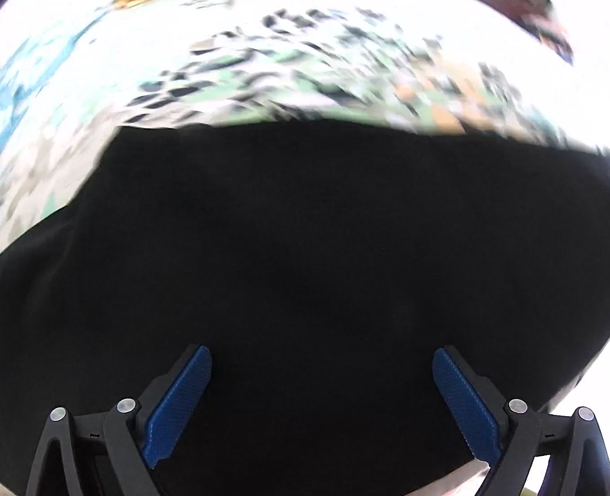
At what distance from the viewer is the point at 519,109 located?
0.749 feet

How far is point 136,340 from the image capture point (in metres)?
0.12

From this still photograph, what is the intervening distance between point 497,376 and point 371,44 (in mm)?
379

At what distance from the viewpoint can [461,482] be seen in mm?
94

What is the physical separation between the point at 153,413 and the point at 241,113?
217 mm

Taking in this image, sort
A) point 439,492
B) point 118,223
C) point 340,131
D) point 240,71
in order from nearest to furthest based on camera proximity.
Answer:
1. point 439,492
2. point 118,223
3. point 340,131
4. point 240,71

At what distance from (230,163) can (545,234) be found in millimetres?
219

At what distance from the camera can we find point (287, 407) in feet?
0.34

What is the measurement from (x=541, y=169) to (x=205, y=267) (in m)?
0.27

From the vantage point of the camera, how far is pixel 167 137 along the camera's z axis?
16.0cm

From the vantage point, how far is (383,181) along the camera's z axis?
0.15m

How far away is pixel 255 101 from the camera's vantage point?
219 mm

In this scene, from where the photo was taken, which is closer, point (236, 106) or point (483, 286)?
point (483, 286)

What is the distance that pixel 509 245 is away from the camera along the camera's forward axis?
137mm

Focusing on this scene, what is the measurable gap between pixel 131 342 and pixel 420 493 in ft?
0.55

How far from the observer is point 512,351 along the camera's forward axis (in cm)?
11.1

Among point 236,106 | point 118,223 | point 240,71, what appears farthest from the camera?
point 240,71

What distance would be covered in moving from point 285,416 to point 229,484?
4.5cm

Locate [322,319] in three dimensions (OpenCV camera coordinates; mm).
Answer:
(8, 32, 122)

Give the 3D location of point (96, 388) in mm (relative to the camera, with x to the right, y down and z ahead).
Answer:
(-112, 70, 102)

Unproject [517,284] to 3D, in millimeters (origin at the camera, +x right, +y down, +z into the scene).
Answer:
(123, 19, 126)

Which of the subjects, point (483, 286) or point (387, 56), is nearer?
point (483, 286)

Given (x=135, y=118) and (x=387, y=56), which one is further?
(x=387, y=56)
